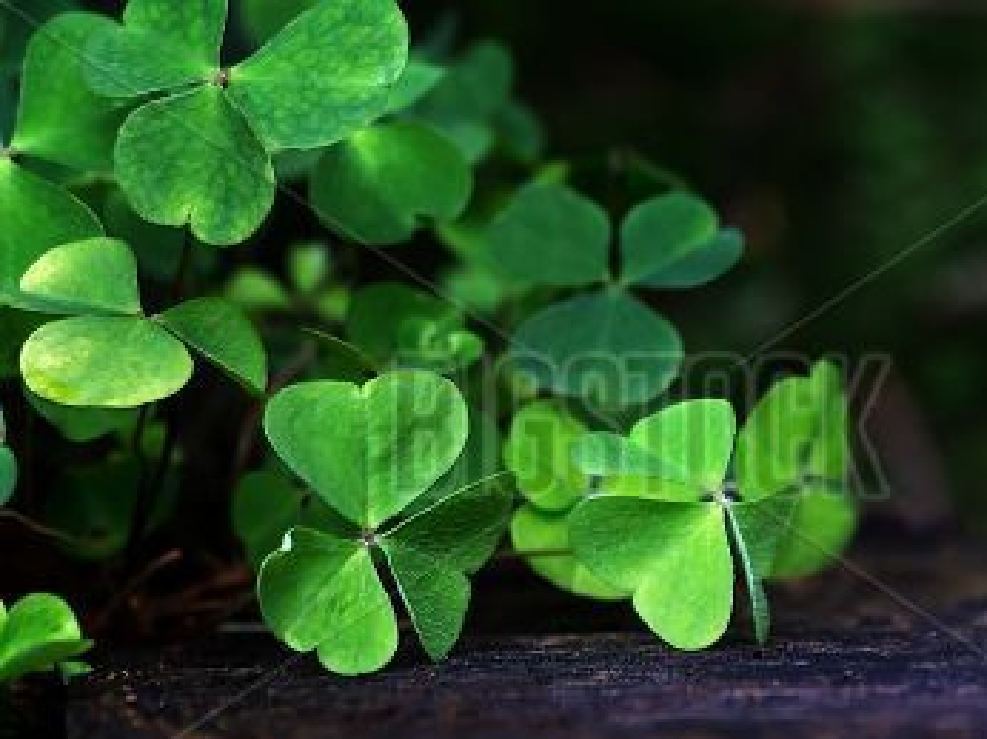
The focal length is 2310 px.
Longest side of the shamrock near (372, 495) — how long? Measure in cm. 3.4
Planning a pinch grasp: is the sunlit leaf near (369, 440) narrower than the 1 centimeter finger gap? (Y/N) N
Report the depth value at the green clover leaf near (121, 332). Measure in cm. 26.2
